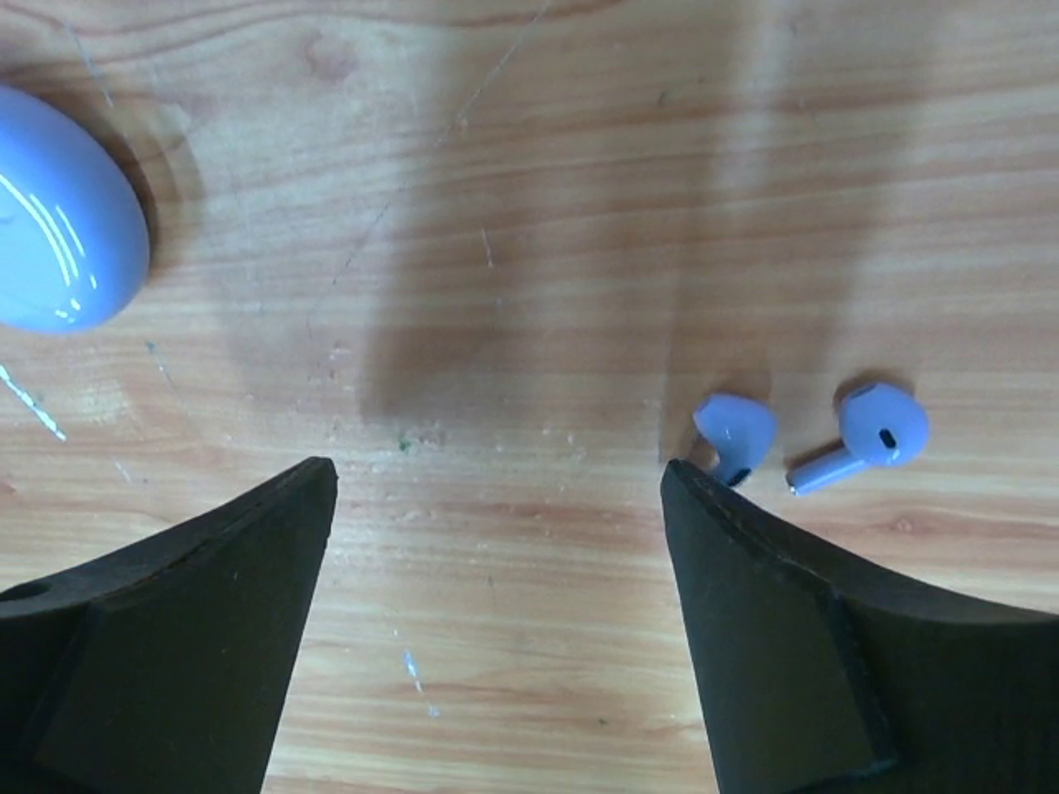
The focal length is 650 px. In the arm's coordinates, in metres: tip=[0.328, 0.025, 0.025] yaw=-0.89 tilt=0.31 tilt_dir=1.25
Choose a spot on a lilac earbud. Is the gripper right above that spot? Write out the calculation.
Lilac earbud: at (884, 425)
Spot straight below the gripper: (506, 446)
Offset right in the image ≈ 0.078 m
Offset up in the image ≈ 0.025 m
Image right, in the arm's axes = (cos(yaw), sin(yaw)) = (cos(-0.89), sin(-0.89)) = (0.629, -0.777)
Image up, in the arm's axes = (-sin(yaw), cos(yaw)) = (0.777, 0.629)
Move = offset right × image right + offset up × image up = 0.078 × (0.629, -0.777) + 0.025 × (0.777, 0.629) = (0.068, -0.045) m
Goal = tip + move = (0.328, 0.025) + (0.068, -0.045) = (0.396, -0.020) m
Distance to move = √(0.068² + (-0.045)²) = 0.082 m
Lined up (within 0.02 m)? 0.082 ≥ 0.02, so no
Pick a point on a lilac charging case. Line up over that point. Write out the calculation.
Lilac charging case: at (75, 247)
Spot straight below the gripper: (506, 446)
Offset right in the image ≈ -0.078 m
Offset up in the image ≈ 0.055 m
Image right, in the arm's axes = (cos(yaw), sin(yaw)) = (cos(-0.89), sin(-0.89)) = (0.629, -0.777)
Image up, in the arm's axes = (-sin(yaw), cos(yaw)) = (0.777, 0.629)
Move = offset right × image right + offset up × image up = -0.078 × (0.629, -0.777) + 0.055 × (0.777, 0.629) = (-0.006, 0.095) m
Goal = tip + move = (0.328, 0.025) + (-0.006, 0.095) = (0.322, 0.120) m
Distance to move = √((-0.006)² + 0.095²) = 0.095 m
Lined up before the move (within 0.02 m)? 0.095 ≥ 0.02, so no
